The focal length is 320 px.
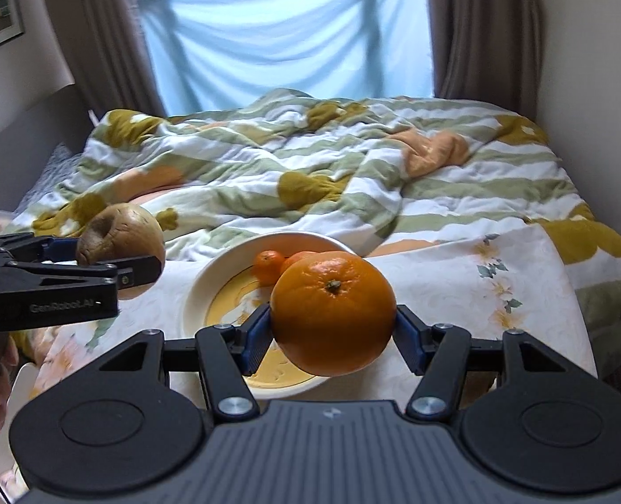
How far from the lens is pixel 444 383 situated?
65 mm

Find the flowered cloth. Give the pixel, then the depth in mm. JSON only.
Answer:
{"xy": [481, 279], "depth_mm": 319}

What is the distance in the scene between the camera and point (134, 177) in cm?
86.0

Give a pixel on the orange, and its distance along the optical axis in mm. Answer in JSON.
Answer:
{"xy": [333, 312], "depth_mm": 114}

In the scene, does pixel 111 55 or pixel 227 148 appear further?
pixel 111 55

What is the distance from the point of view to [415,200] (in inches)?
28.32

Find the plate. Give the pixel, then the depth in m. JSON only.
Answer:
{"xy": [203, 288], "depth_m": 0.348}

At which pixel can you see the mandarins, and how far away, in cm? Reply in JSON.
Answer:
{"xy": [270, 266], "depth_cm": 34.5}

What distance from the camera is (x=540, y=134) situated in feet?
2.66

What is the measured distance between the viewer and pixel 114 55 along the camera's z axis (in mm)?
1075

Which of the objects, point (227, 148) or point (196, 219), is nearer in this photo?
point (196, 219)

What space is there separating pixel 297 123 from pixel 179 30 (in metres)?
0.84

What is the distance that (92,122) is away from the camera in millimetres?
1327

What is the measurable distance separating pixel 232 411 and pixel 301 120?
1078 millimetres

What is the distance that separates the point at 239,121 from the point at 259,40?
51.9 cm

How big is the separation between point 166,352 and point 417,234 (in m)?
0.59

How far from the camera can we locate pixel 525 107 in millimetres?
1011

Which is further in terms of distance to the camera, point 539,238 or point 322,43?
point 322,43

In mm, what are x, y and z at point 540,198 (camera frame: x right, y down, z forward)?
(530, -118, 620)

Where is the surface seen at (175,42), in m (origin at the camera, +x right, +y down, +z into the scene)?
(-0.662, -0.972, 1.231)

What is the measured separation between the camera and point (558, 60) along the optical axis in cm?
71.5
